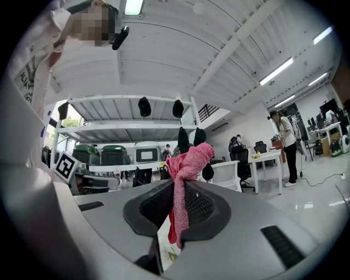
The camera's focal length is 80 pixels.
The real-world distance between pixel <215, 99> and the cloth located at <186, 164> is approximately 3.04 m.
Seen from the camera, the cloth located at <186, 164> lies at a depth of 0.10 m.
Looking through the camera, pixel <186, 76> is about 1.76 m away.
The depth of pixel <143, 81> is 1.65 m.
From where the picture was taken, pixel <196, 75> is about 1.75 m away.
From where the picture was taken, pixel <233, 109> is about 3.05 m away.
